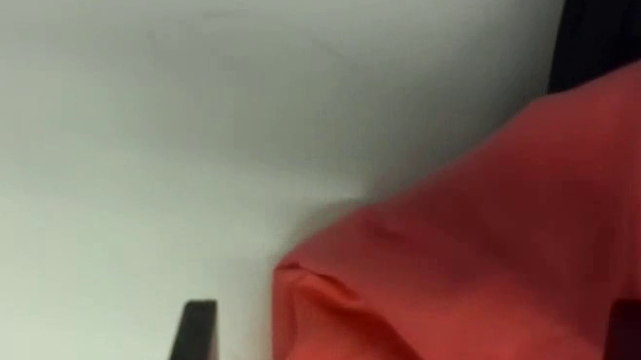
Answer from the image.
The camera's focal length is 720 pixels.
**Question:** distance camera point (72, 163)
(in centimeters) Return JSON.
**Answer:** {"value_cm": 22.1}

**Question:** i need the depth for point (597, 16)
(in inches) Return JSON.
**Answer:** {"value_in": 8.2}

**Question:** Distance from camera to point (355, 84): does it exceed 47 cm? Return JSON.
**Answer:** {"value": false}

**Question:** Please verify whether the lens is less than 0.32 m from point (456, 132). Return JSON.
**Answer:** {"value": true}

